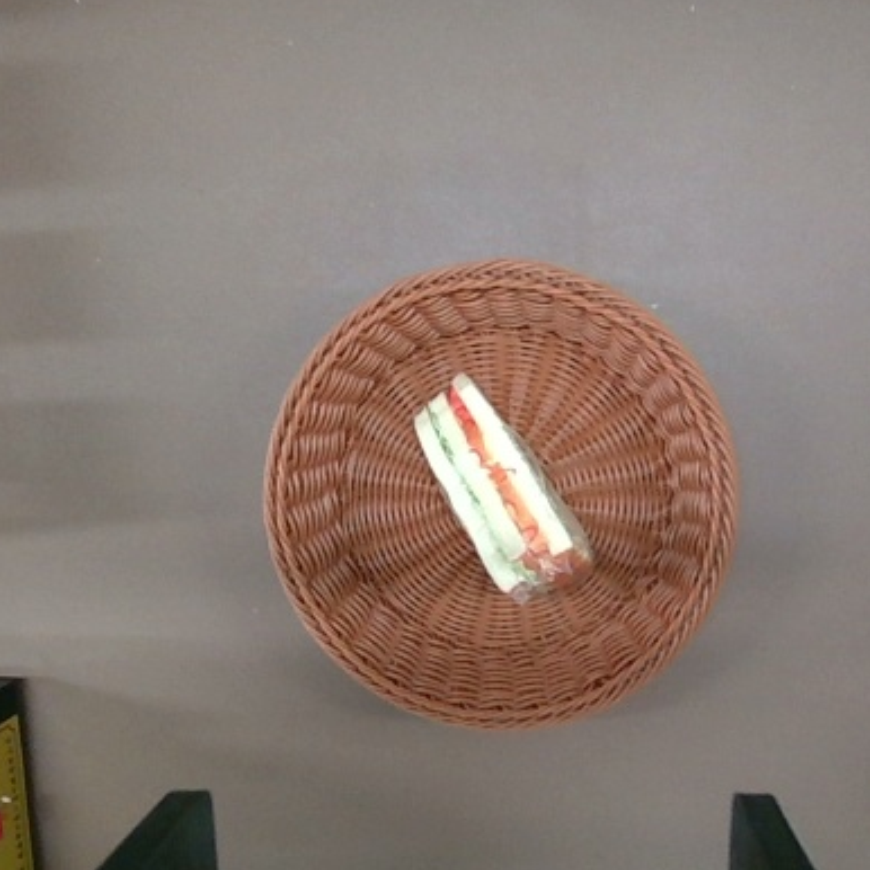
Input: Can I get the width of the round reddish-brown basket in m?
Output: approx. 0.290 metres
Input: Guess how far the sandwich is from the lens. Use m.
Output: approx. 0.493 metres
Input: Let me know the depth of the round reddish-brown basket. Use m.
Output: approx. 0.584 metres
